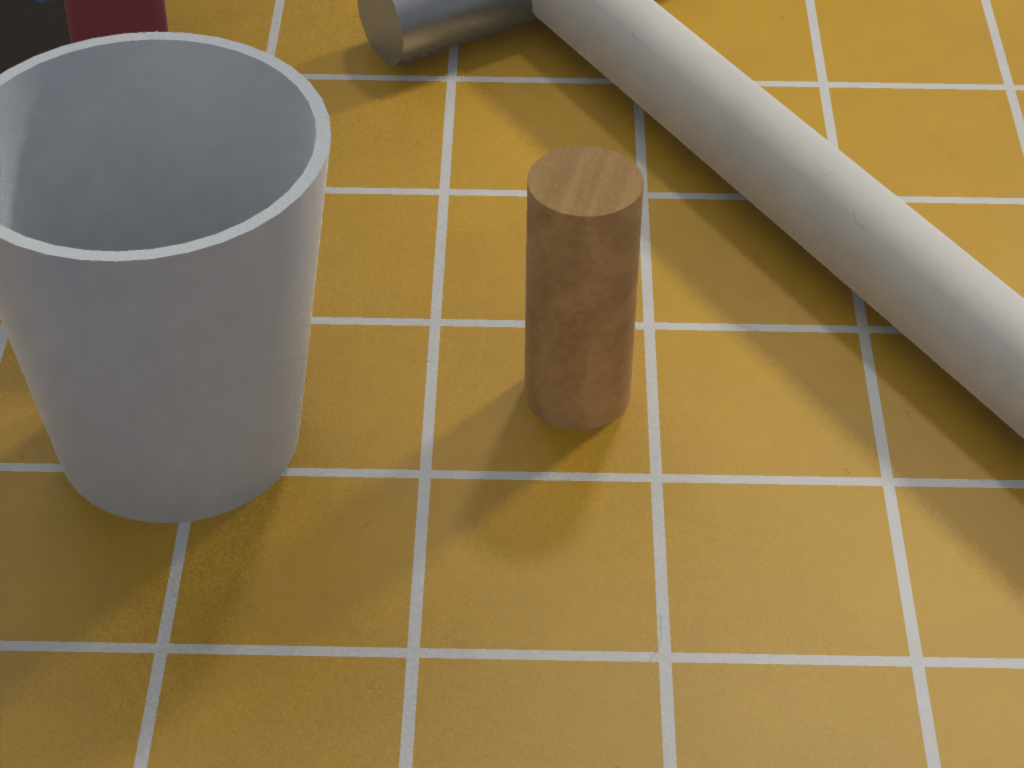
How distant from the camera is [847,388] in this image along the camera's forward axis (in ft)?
1.63

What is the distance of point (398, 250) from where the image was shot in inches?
21.03

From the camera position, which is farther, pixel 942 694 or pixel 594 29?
pixel 594 29

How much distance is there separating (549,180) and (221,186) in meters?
0.08

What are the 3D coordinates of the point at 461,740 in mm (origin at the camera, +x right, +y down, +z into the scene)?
(-10, 72, 419)

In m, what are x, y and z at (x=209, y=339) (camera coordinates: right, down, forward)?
(-0.061, -0.009, 0.420)

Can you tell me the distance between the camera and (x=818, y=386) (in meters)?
0.50

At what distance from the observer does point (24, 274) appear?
16.00 inches

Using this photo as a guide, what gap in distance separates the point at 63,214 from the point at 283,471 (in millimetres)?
76

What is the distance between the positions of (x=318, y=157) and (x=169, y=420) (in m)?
0.06

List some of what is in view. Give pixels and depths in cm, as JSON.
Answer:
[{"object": "cylinder", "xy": [581, 285], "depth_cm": 45.6}]

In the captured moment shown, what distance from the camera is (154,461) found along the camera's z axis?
17.53 inches

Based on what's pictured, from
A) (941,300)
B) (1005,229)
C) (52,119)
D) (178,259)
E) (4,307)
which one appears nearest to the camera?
(178,259)

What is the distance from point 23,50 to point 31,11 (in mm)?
13

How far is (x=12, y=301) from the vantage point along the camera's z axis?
0.42 metres

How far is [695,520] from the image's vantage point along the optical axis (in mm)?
465

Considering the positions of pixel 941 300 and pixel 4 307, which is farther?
pixel 941 300

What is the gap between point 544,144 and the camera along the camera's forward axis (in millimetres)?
568
